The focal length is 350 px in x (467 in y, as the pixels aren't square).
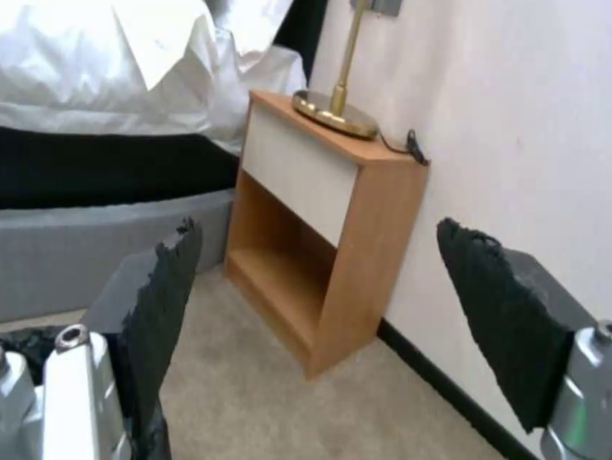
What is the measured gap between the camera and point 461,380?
0.951 m

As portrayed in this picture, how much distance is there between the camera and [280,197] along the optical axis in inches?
35.34

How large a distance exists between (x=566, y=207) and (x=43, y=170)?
1118 millimetres

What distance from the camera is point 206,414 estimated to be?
0.714 metres

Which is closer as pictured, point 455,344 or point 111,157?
point 111,157

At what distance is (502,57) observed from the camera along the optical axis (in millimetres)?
860

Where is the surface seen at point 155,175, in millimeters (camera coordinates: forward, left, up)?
(873, 379, 103)

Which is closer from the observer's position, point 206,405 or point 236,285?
point 206,405

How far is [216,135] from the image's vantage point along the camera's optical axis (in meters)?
0.953

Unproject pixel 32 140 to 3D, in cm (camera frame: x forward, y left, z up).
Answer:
(67.5, 54.0, 13.3)

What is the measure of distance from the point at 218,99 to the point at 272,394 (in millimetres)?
550

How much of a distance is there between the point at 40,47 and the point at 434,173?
91.5 cm

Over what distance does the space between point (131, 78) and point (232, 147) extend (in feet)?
1.077

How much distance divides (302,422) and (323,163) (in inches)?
17.31

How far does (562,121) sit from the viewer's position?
31.04 inches

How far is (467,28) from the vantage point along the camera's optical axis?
909 millimetres

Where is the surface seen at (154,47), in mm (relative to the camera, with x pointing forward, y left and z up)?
(705, 307, 276)

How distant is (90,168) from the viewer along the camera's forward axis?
761 mm

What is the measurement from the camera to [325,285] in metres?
1.090

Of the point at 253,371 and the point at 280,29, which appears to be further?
the point at 280,29

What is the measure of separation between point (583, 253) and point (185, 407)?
879 millimetres

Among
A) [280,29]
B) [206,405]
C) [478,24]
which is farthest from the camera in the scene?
[280,29]

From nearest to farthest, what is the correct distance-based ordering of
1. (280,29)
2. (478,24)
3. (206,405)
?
(206,405) → (478,24) → (280,29)
